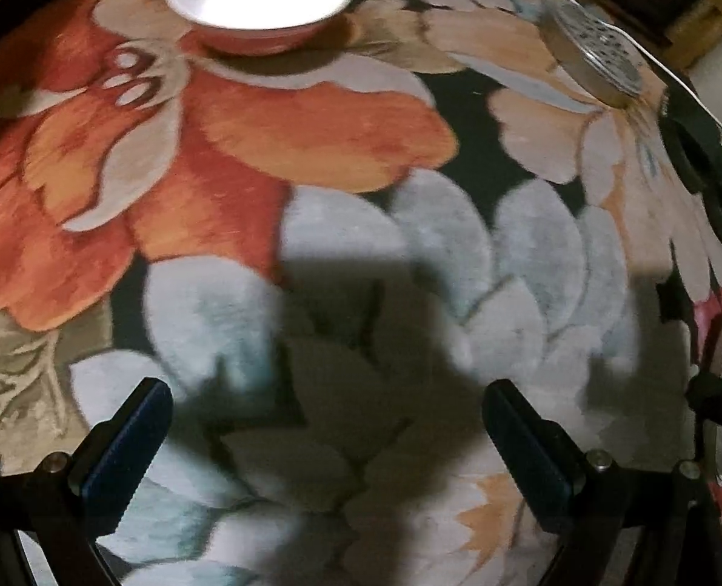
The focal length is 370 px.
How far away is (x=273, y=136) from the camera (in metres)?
0.19

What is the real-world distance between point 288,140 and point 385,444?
168mm

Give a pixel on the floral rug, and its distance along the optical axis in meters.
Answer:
(345,296), 0.183 meters

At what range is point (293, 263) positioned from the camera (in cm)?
18.0

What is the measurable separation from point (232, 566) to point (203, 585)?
0.86 inches

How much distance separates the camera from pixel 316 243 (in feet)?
0.60

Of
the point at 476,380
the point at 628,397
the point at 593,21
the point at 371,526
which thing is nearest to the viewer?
the point at 371,526

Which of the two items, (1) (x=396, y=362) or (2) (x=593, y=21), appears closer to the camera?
(1) (x=396, y=362)

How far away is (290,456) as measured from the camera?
0.16m

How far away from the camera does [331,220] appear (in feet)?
0.62

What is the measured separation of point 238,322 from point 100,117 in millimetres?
153

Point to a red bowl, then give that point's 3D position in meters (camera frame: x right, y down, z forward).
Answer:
(260,2), at (-0.063, -0.193, 0.187)

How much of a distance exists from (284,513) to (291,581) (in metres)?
0.04

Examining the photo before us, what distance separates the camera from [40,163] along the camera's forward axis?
0.15 metres

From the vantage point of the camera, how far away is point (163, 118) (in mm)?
176

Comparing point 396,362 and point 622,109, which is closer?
point 396,362

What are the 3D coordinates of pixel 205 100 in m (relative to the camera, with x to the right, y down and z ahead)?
(-0.090, -0.113, 0.184)

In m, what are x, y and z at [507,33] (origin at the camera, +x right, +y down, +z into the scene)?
(0.145, -0.241, 0.270)

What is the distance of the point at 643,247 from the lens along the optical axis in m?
0.26
